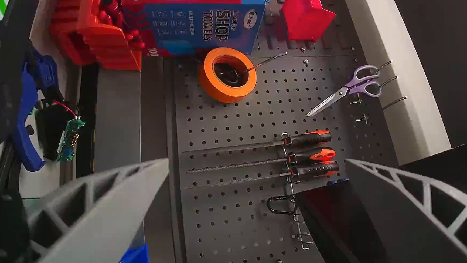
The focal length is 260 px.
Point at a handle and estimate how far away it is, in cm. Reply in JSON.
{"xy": [318, 137], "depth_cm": 54.8}
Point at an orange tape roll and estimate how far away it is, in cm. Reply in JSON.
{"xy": [215, 88], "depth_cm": 51.2}
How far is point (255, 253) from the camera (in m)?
0.465
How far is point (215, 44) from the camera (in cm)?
54.3
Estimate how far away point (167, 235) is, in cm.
46.4
